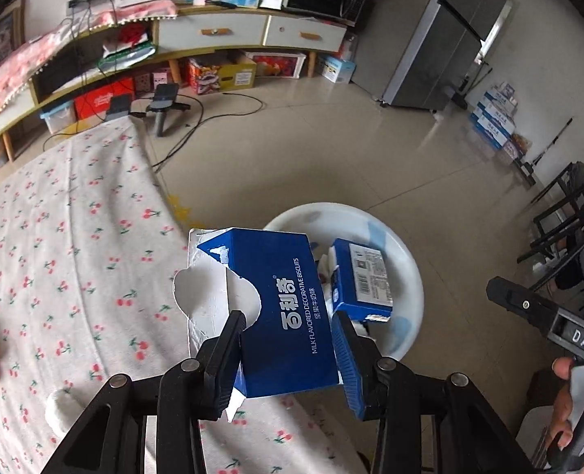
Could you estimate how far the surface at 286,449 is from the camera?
0.134 m
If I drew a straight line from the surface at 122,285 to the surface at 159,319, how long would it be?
0.045 m
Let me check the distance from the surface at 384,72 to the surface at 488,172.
1.065 m
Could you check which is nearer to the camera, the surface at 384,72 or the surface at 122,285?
The surface at 122,285
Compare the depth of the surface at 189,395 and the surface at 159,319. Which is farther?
The surface at 159,319
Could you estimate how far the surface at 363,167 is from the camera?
0.889 m
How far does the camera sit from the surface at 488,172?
1.406 m
